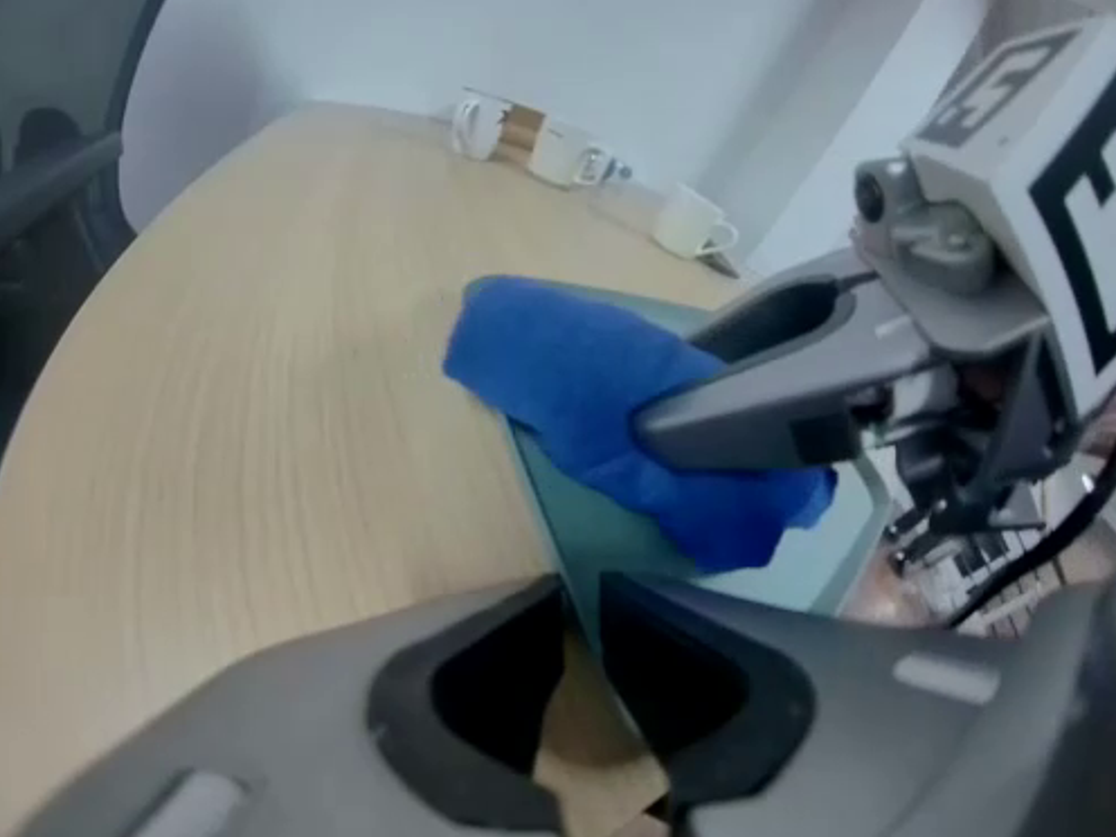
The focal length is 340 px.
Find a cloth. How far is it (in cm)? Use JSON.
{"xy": [563, 363], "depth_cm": 12.0}
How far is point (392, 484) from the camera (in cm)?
11.2
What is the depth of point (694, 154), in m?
0.876
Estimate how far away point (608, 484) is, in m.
0.139
